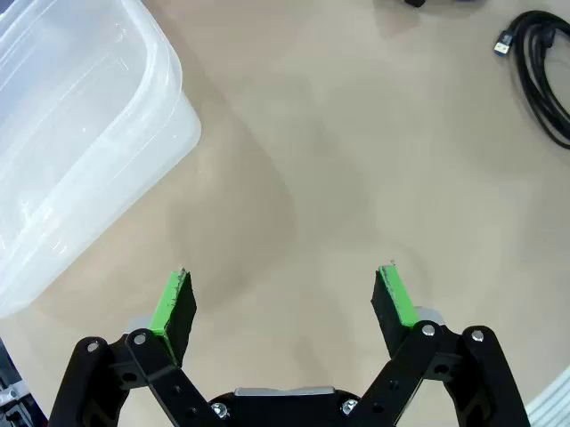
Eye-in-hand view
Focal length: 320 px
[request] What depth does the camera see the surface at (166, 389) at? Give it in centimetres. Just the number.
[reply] 7.6
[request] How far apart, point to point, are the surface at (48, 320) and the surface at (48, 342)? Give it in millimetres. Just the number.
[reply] 28
